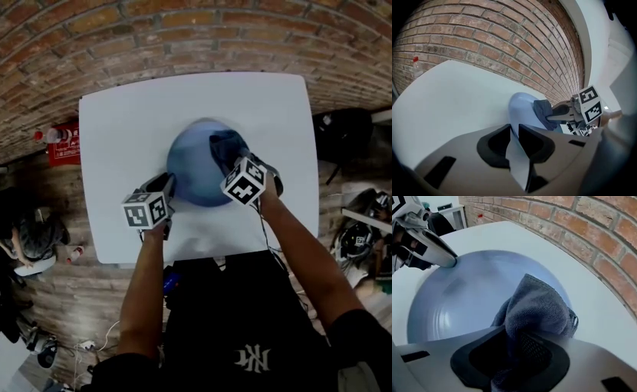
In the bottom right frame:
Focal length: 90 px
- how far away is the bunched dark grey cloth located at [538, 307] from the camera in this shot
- Roughly 9.9 cm from the viewpoint.
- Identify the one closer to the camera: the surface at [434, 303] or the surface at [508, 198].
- Pretty sure it's the surface at [434, 303].
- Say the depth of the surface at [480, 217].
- Around 45.2 cm.
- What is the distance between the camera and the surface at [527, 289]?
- About 11.3 cm from the camera.
